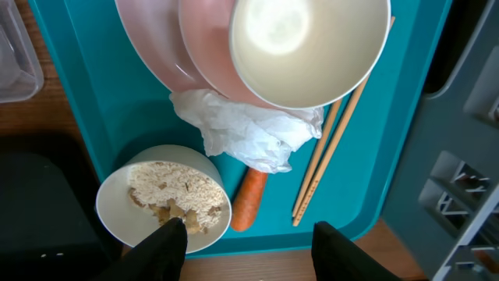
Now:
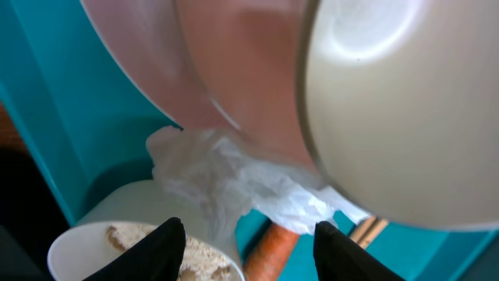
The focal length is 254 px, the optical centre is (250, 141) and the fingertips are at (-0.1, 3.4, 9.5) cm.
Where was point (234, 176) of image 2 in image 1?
[216, 116]
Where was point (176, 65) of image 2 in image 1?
[173, 55]
